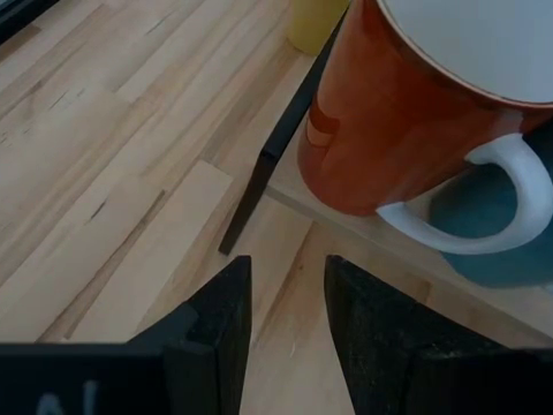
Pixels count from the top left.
Prompt: Figure out whether the spot at pixel 271,323 or the spot at pixel 393,176 is nearer the camera.
Response: the spot at pixel 393,176

Prompt: Where along the depth axis is the spot at pixel 308,322, counting from the camera? (in inches)
Response: approx. 13.4 inches

Prompt: Compare the depth of the spot at pixel 360,185 and the spot at pixel 531,39; which is closer to the camera?
Response: the spot at pixel 531,39

Prompt: what is distance of the spot at pixel 333,111 to the camera
(in inches)
Response: approx. 6.6 inches

